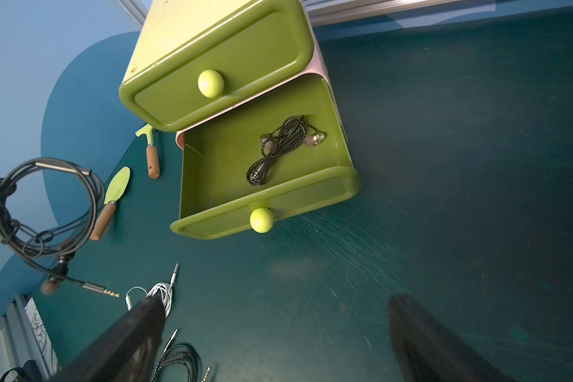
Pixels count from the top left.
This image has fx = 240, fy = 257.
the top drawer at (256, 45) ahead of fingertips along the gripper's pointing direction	17.4 centimeters.
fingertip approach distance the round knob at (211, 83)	17.5 centimeters.
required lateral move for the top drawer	Left.
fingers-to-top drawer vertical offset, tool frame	Up: 9.1 centimeters.
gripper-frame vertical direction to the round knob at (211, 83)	Up.
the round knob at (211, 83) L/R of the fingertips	Left.
